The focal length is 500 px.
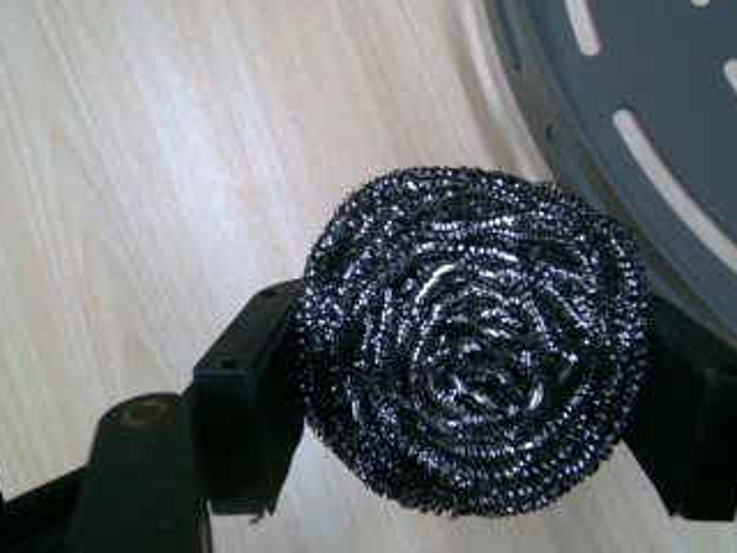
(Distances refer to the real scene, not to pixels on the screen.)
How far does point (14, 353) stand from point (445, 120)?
0.19 m

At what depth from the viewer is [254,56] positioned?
0.19m

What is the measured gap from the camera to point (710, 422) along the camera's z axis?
2.46 inches

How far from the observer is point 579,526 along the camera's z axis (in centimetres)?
17.0

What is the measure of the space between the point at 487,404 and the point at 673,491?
0.100 ft

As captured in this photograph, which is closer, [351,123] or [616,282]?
[616,282]

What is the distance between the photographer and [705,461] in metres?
0.06

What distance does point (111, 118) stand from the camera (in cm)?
19.5

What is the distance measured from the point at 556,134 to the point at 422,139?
4.6 cm

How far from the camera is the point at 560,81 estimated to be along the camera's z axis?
0.551 feet

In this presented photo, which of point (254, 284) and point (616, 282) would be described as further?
point (254, 284)

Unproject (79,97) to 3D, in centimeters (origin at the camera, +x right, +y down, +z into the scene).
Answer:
(-10.9, -6.8, 19.7)

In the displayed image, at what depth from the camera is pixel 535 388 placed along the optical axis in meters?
0.07

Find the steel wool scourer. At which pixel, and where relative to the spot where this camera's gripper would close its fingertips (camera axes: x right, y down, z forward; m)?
(470, 344), offset (-0.003, 0.003, -0.042)

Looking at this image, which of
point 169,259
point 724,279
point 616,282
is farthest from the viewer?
point 169,259

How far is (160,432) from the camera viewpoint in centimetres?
6.4

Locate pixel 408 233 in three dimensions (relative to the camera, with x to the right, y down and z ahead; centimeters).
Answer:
(0.6, -0.6, 7.3)

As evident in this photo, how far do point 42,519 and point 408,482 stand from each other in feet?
0.15
